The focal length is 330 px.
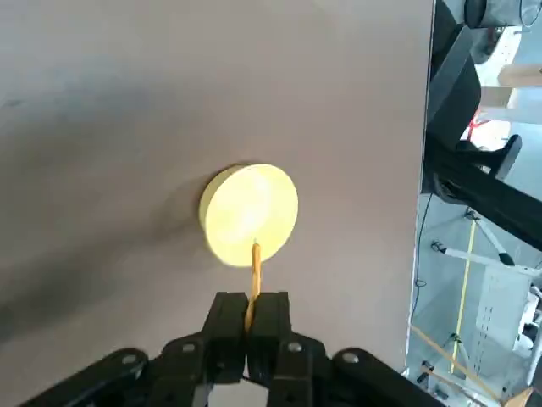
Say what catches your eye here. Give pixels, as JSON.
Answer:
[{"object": "gray cup brush", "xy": [253, 269]}]

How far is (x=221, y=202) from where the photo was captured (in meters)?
0.380

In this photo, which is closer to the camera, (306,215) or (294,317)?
(306,215)

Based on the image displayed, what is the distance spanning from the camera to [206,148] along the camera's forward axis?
1.167 ft

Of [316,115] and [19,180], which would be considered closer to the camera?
[19,180]

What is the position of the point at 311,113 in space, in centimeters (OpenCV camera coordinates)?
(4.9, -12.1, 42.4)

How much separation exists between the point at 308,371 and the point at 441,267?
2.894 m

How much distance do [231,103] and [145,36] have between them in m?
0.104

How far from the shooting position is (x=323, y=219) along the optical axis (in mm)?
498

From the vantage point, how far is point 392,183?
0.573 meters

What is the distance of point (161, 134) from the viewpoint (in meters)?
0.324

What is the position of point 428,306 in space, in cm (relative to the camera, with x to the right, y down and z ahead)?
(127.6, 82.2, 269.0)

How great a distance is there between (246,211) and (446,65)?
0.665 metres

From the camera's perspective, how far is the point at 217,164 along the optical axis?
36.9 centimetres

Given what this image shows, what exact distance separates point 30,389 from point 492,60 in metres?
2.403

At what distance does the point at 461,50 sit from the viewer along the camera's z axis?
782mm

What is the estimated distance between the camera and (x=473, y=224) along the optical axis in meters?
2.711

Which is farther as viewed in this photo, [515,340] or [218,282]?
[515,340]
